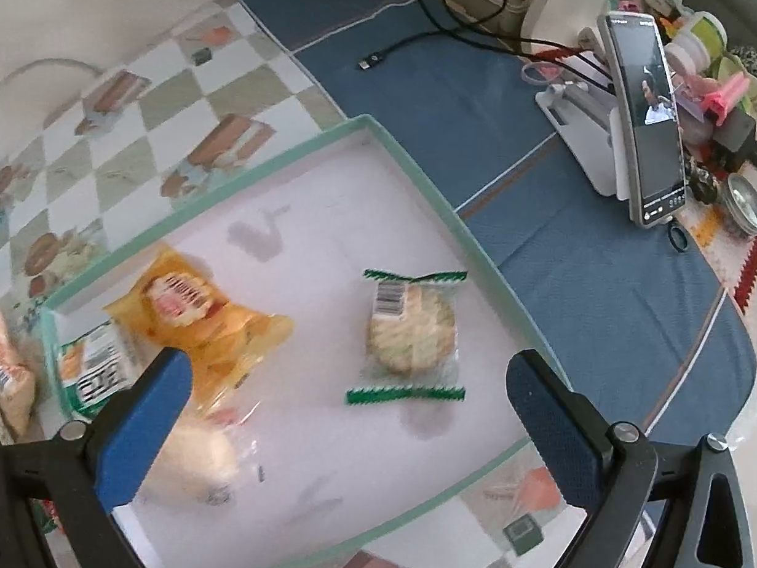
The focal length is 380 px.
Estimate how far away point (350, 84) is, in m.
0.305
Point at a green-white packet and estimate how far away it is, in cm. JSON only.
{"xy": [412, 351], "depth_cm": 19.2}
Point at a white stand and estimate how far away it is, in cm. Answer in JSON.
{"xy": [597, 145], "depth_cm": 25.8}
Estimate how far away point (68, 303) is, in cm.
23.1
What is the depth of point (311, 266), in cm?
24.1
